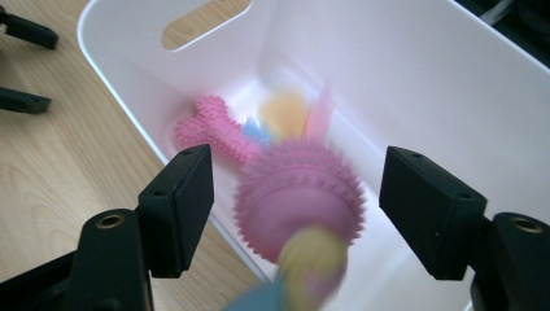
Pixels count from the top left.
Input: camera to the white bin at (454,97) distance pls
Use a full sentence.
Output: Looking through the camera, the white bin at (454,97) is about 19.7cm away.
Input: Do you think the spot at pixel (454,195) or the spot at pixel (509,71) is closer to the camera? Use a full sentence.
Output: The spot at pixel (454,195) and the spot at pixel (509,71) differ in depth, and the closer of them is the spot at pixel (454,195).
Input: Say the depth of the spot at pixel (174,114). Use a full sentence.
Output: Measured from the camera, the spot at pixel (174,114) is 25.6cm away.
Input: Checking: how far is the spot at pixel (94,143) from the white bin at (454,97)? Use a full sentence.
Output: From the spot at pixel (94,143) to the white bin at (454,97) it is 31.1cm.
